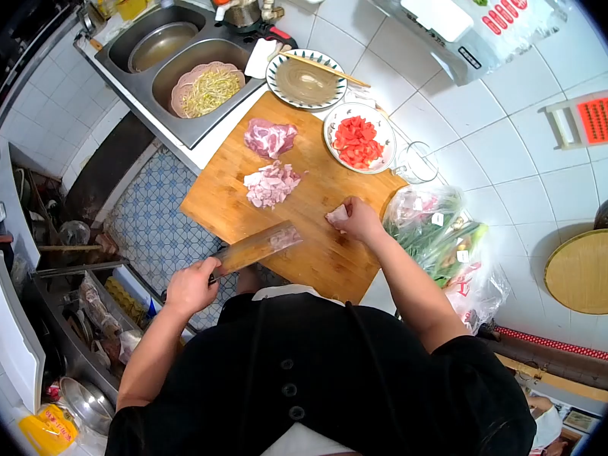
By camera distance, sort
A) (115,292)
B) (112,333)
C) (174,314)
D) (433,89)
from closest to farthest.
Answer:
(174,314) < (433,89) < (112,333) < (115,292)

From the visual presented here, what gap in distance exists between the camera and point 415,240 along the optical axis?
20.16 inches

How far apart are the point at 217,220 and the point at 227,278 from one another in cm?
84.5

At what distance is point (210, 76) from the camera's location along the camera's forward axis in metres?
0.603

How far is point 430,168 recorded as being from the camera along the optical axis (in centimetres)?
60.5

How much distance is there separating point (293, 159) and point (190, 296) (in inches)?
14.31

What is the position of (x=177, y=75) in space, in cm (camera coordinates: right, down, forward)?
(-40.9, -49.2, 55.7)

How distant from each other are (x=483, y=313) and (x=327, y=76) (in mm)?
813

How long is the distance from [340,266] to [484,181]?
44.4 cm

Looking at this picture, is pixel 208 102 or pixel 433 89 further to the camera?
pixel 208 102

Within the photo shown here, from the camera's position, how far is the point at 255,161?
502 mm

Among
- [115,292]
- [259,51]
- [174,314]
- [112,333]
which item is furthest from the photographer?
[115,292]

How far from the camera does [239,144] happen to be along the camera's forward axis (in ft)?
1.640

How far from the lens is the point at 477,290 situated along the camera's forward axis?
0.516 meters

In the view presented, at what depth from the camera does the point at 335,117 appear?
1.691ft

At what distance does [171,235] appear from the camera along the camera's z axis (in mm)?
1186

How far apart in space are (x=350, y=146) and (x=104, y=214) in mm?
1442

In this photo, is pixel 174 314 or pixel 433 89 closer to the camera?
pixel 174 314

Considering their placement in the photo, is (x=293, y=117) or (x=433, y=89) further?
(x=293, y=117)

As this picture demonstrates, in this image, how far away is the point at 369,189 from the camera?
0.553 metres

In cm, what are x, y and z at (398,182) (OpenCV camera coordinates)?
(25.0, -12.0, 57.8)

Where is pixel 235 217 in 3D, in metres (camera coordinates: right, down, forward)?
(-0.146, -0.023, 0.489)

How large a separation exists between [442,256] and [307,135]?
0.486 m
